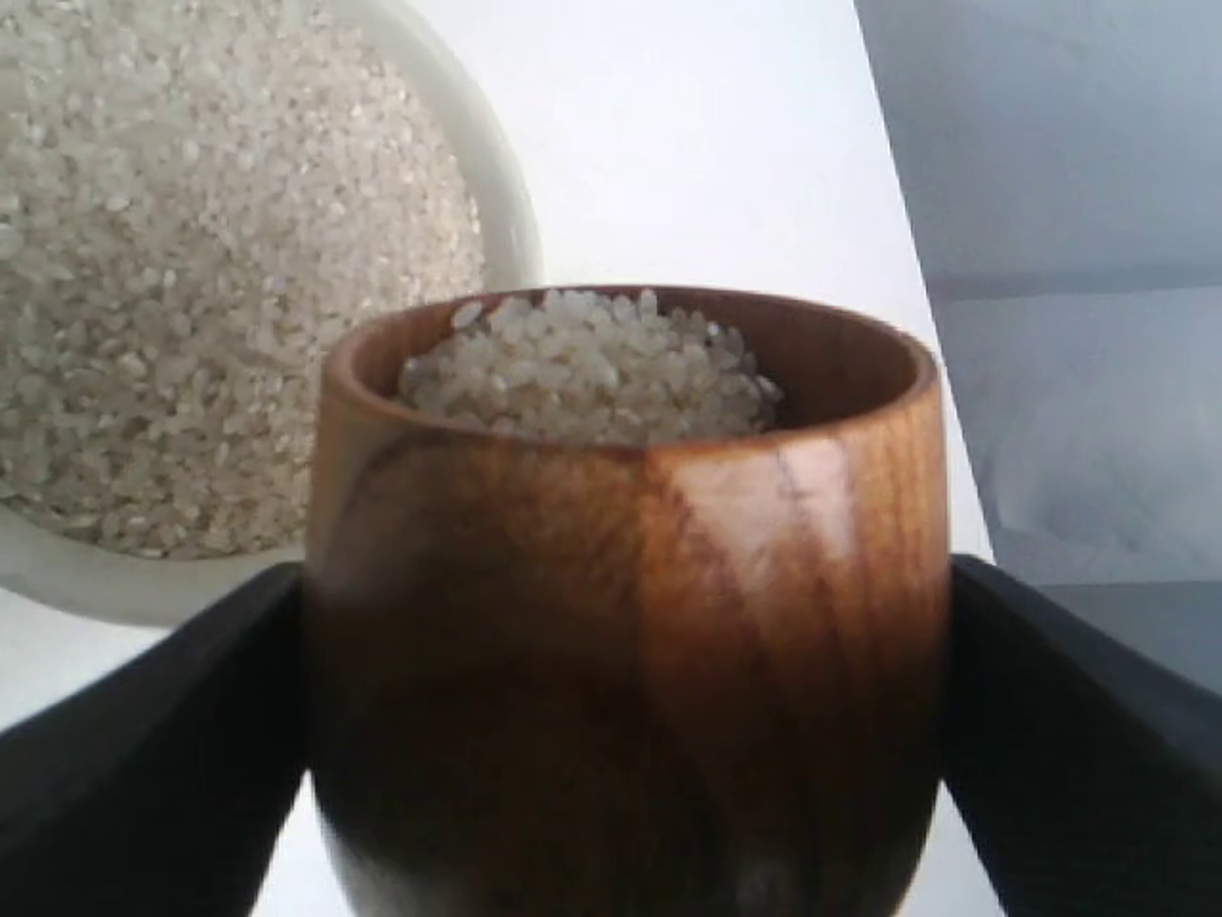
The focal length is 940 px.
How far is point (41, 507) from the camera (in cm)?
16.2
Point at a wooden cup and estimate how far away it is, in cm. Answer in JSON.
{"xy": [632, 610], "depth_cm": 7.5}
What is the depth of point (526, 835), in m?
0.079
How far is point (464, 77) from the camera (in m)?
0.198
